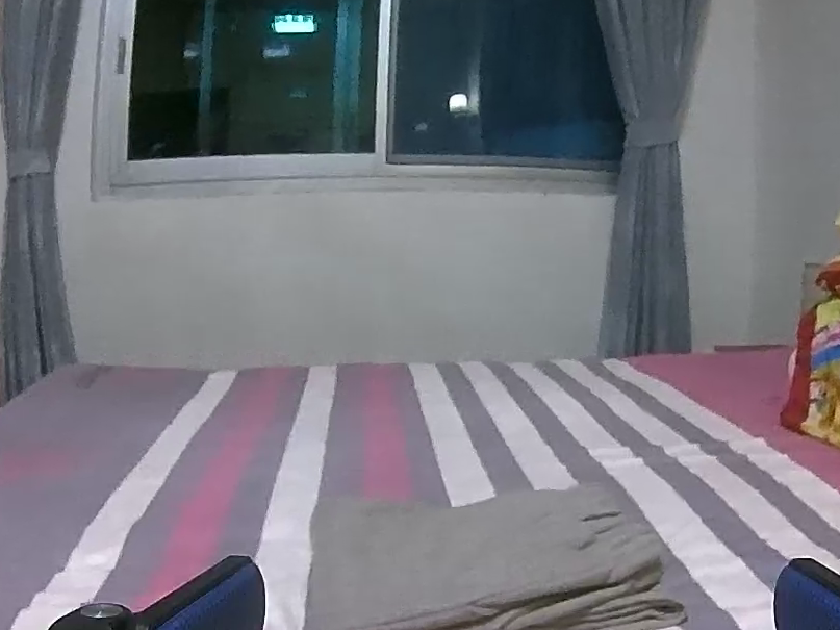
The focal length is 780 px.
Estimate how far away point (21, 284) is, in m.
1.816
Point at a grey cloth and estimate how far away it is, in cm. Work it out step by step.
Pixel: (409, 585)
Endpoints: (308, 594), (659, 537)
Size in the image = √((659 − 308)² + (594 − 537)²) = 356 px
Physical size ≈ 30.0 cm
Distance from the camera = focal length × physical size / size in the image = 780 × 30.0 / 356 = 65.7 cm
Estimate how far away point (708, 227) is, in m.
2.452
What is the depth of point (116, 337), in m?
2.017
